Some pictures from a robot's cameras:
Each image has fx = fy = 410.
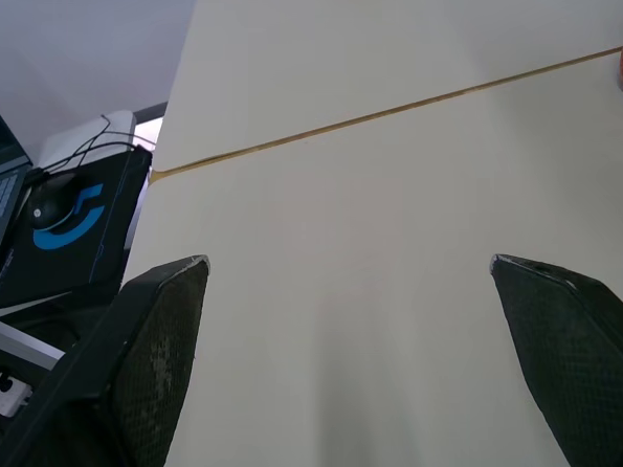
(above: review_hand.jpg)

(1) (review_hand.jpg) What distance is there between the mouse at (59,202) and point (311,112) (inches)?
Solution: 18.4 in
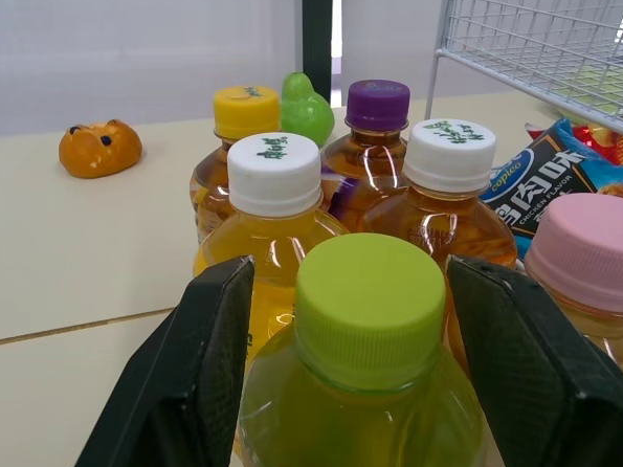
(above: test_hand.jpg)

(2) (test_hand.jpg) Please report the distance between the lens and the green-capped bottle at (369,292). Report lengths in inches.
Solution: 3.0 in
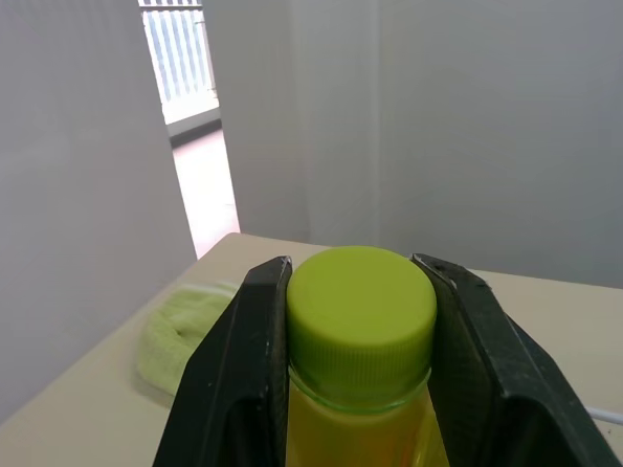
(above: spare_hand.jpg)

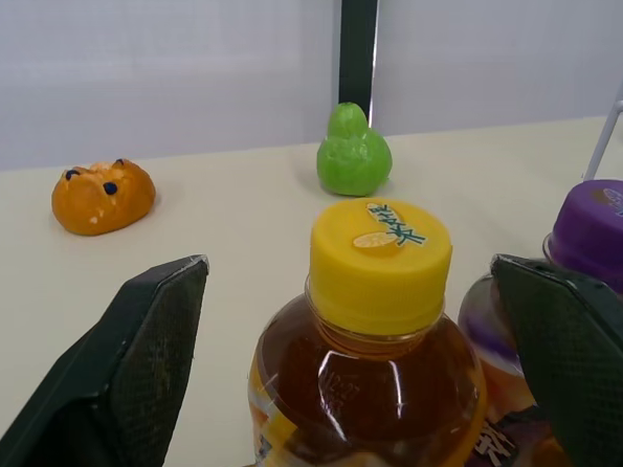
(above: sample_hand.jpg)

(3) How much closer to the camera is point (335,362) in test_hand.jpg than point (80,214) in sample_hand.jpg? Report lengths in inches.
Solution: 10.4 in
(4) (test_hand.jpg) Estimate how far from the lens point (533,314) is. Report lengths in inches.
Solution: 2.9 in
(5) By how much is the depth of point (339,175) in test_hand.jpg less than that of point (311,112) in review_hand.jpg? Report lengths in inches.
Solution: 3.4 in
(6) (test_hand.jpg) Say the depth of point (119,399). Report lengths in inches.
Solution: 2.4 in
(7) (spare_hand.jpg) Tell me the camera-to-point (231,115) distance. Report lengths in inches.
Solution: 33.3 in
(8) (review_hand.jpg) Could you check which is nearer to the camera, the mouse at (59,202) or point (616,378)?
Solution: Point (616,378)
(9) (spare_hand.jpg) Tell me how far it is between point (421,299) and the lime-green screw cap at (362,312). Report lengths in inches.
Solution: 0.5 in
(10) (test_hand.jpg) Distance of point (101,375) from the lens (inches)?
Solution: 9.5 in
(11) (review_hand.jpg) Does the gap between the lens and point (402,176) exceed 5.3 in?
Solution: Yes
